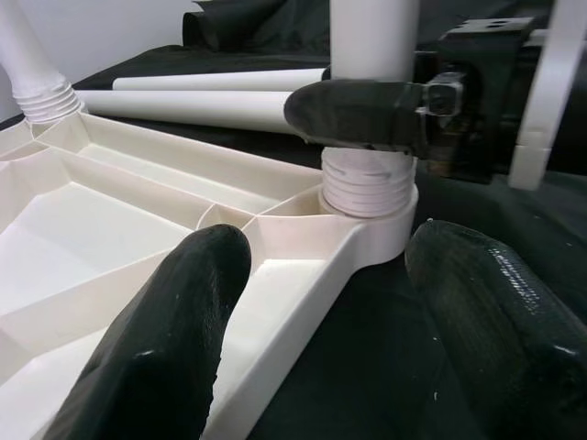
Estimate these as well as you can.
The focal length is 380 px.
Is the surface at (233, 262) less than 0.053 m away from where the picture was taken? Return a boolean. False
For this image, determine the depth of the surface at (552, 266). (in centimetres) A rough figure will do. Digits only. 18
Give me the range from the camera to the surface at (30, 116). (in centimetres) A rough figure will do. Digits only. 31
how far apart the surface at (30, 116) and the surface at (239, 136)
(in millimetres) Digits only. 180
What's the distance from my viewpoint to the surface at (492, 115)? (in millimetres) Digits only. 128
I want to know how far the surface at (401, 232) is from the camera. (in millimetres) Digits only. 195
